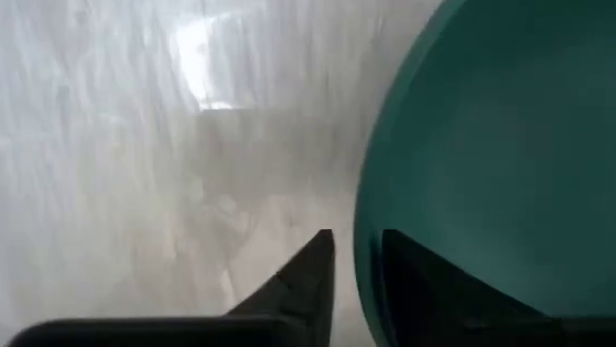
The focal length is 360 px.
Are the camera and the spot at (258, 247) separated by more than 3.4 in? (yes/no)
Yes
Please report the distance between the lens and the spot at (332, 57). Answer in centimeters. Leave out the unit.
15.1
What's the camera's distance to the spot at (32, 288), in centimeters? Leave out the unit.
18.3
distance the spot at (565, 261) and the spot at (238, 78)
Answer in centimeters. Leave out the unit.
14.5
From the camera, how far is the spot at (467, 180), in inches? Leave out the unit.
4.5
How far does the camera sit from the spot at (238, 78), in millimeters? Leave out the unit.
154
